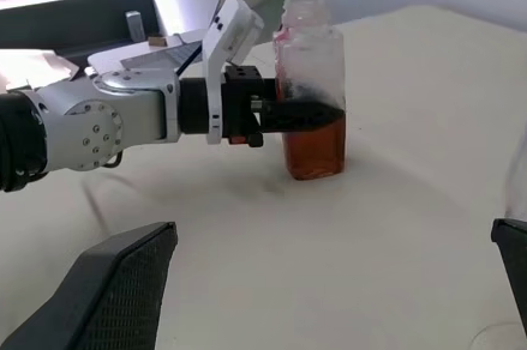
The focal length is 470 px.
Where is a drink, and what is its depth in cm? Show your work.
Location: (316, 155)
Endpoints: (279, 90), (343, 85)
Size in pixels = √((343 − 279)² + (90 − 85)²) = 64 px
Physical size ≈ 5.5 cm
Depth = focal length × physical size / size in pixels = 470 × 5.5 / 64 = 40.4 cm
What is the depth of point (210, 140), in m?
0.40
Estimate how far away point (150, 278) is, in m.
0.09
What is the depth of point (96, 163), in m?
0.37
